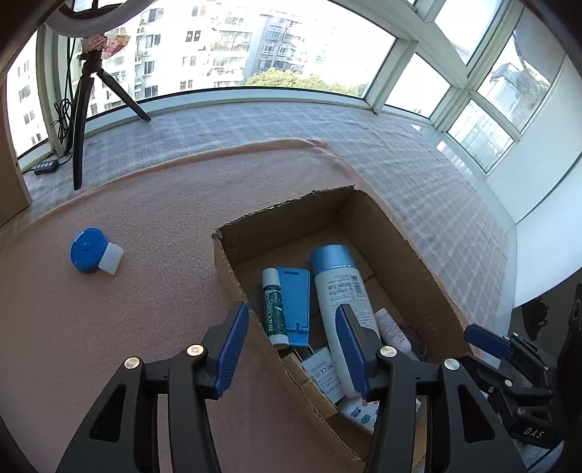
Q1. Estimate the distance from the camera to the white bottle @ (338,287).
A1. 19.2 cm.

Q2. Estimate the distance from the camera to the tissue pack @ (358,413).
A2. 13.9 cm.

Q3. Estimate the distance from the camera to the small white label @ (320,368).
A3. 16.1 cm.

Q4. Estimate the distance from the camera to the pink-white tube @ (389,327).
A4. 20.0 cm.

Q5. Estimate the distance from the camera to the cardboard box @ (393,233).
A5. 22.3 cm.

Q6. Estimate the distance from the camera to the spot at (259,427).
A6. 14.4 cm.

